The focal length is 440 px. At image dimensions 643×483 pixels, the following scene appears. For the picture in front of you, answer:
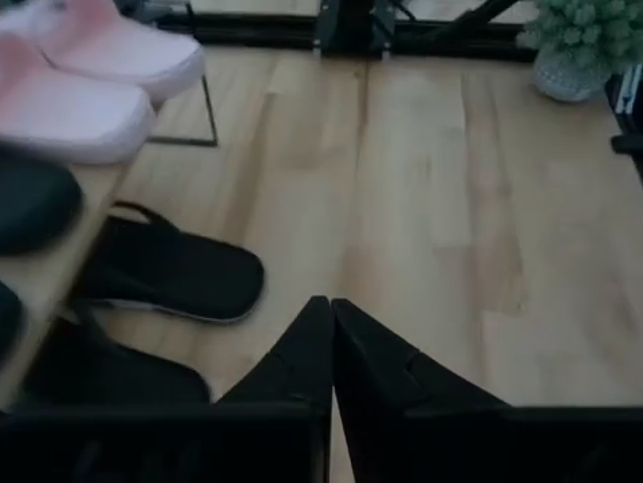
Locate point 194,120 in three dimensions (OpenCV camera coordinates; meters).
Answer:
(-0.178, -0.169, 0.596)

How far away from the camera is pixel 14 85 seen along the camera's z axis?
1.186 feet

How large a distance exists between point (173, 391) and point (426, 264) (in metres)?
0.279

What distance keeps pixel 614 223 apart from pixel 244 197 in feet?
1.378

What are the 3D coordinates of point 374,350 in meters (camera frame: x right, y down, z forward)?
(0.009, 0.019, 0.076)

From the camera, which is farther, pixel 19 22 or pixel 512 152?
pixel 512 152

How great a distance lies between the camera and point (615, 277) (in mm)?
464

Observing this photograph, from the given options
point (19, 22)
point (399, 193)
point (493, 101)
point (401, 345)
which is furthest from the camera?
point (493, 101)

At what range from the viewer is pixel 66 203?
0.301 m

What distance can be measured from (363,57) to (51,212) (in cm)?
55.7

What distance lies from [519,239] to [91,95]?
17.69 inches

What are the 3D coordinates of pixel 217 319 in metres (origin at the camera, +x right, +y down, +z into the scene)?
(-0.102, 0.077, 0.416)

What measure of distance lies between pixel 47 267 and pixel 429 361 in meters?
0.297

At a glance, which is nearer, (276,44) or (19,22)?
(19,22)

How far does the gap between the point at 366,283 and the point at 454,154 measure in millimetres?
229

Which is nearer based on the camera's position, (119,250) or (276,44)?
(119,250)

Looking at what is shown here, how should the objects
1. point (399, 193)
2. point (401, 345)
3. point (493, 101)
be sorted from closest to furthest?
point (401, 345) → point (399, 193) → point (493, 101)

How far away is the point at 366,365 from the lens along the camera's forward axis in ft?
0.235

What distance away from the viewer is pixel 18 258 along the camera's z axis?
0.285 metres

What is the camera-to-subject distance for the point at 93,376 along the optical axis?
368 mm

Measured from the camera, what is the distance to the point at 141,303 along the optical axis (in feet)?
1.391

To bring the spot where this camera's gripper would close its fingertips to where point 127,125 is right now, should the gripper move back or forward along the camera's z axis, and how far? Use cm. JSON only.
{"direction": "forward", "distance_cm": 22.7}

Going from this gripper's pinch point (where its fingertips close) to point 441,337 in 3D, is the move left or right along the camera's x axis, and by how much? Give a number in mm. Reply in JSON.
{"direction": "right", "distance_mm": 111}

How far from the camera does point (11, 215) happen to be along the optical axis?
0.280 metres

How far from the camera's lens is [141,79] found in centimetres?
37.1

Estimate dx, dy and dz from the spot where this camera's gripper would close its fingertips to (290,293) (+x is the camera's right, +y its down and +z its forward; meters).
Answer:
(-0.035, 0.032, 0.331)

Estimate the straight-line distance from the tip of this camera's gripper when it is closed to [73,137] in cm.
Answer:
31.1
